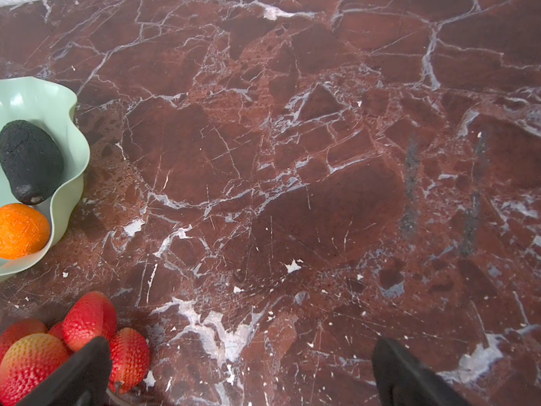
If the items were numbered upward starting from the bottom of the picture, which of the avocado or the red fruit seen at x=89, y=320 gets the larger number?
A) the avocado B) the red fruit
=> A) the avocado
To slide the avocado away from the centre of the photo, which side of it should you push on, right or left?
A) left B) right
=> B) right
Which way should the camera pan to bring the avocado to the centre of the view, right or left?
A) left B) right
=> A) left
